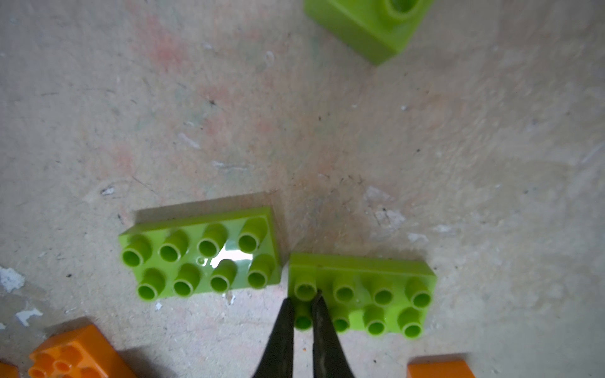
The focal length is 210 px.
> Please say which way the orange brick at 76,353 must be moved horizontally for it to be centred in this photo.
right
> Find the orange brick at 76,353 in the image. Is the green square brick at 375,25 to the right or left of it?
right
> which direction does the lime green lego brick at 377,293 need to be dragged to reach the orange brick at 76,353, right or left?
left
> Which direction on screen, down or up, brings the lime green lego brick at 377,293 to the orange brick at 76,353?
down
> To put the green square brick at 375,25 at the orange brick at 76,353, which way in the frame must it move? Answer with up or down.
down
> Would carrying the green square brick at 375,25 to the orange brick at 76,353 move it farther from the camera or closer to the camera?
farther
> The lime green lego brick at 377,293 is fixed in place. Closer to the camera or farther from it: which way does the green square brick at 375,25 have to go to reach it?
farther
